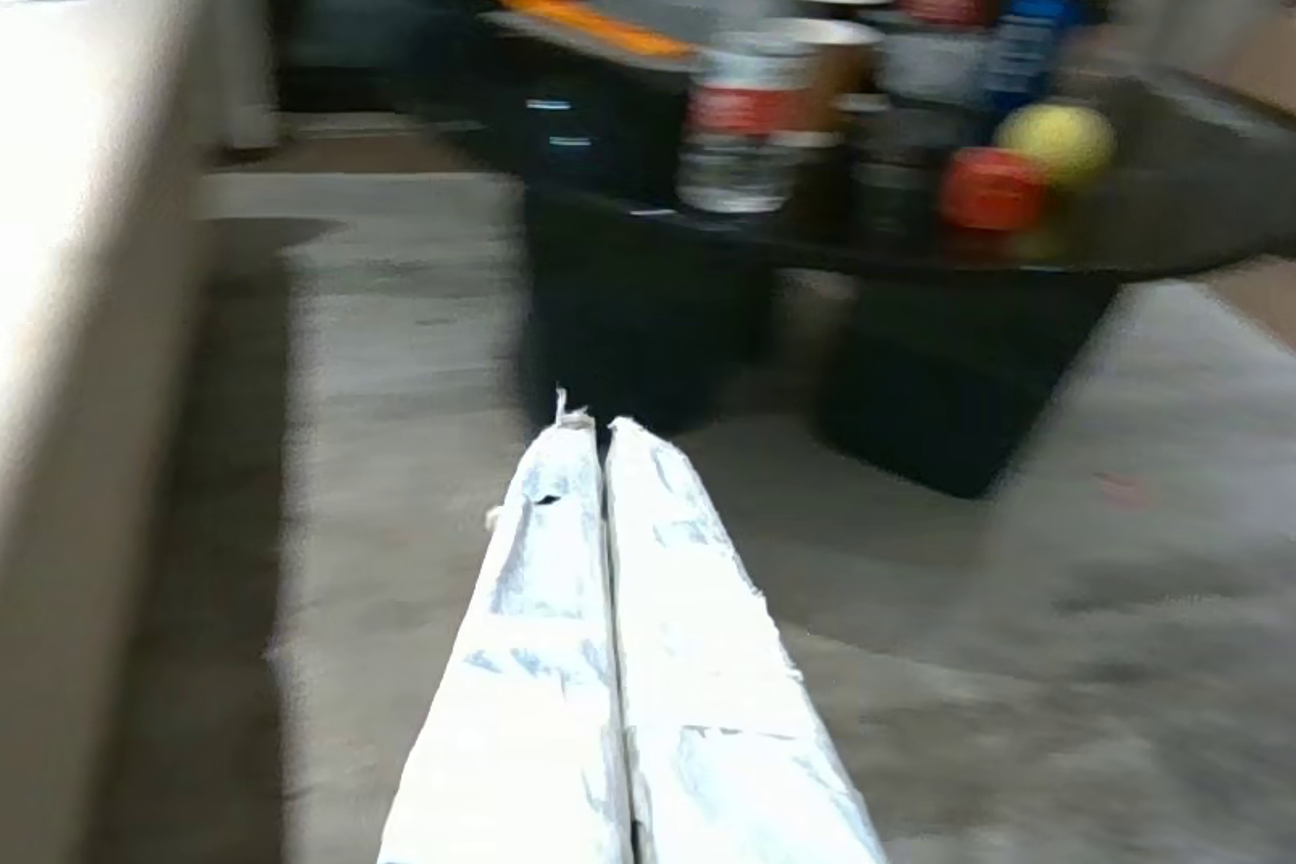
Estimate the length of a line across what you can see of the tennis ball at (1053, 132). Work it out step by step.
True span ≈ 8.3 cm
Opposite edges: (1021, 109), (1102, 168)
Apparent span = sqrt((1102 - 1021)^2 + (168 - 109)^2) = 100 px
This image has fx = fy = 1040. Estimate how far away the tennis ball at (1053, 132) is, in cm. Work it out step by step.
Depth = focal length * true span / apparent span = 1040 * 8.3 / 100 = 86.3 cm
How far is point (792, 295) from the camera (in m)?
1.633
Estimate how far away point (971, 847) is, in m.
0.878
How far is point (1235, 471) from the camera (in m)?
1.336
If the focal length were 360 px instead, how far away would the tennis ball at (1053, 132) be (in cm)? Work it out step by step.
Depth = focal length * true span / apparent span = 360 * 8.3 / 100 = 29.9 cm
